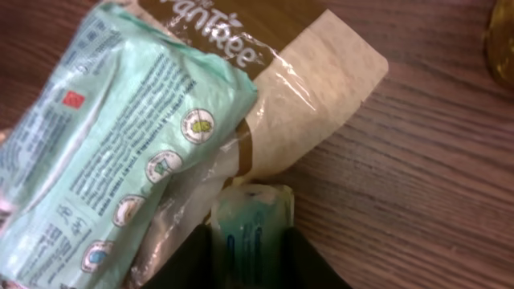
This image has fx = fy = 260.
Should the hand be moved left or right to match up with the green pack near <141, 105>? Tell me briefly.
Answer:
Easy: left.
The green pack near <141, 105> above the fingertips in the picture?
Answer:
Yes.
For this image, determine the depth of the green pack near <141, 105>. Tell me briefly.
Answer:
0.095 m or so.
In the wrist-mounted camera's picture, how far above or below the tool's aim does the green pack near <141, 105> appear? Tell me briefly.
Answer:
Offset is 0.044 m up.
